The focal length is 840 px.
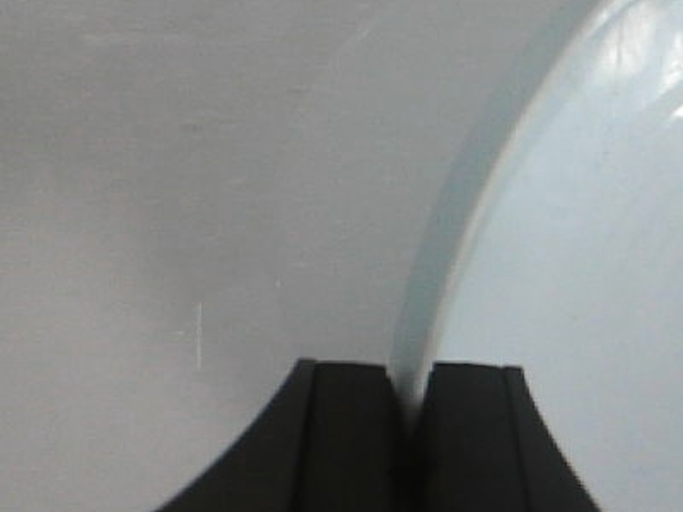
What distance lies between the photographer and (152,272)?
0.655ft

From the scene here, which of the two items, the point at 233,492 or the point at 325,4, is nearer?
the point at 233,492

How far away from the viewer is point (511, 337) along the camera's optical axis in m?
0.145

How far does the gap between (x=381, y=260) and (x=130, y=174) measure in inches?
2.45

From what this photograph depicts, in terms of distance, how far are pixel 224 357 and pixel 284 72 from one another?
0.070 m

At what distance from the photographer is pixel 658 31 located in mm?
135

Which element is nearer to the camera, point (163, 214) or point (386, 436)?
point (386, 436)

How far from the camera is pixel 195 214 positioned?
7.81 inches

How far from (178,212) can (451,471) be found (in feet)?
0.404

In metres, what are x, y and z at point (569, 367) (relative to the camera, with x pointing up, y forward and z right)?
(-0.021, 0.153, 0.042)

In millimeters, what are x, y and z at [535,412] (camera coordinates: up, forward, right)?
(-19, 103, 24)

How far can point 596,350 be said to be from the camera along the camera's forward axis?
0.154 metres

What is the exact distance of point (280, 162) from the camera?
0.199m

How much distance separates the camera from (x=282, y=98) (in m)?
0.197

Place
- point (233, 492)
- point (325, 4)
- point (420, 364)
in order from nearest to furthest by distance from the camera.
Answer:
point (233, 492)
point (420, 364)
point (325, 4)

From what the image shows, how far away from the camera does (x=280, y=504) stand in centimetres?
8.3

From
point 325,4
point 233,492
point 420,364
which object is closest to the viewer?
point 233,492

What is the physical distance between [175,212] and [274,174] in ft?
0.080

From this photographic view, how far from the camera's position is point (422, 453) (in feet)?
0.319

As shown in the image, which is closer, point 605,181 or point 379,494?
point 379,494

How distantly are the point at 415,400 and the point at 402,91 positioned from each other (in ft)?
0.335

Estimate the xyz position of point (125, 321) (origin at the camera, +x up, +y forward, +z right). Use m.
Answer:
(-0.015, 0.201, -0.050)
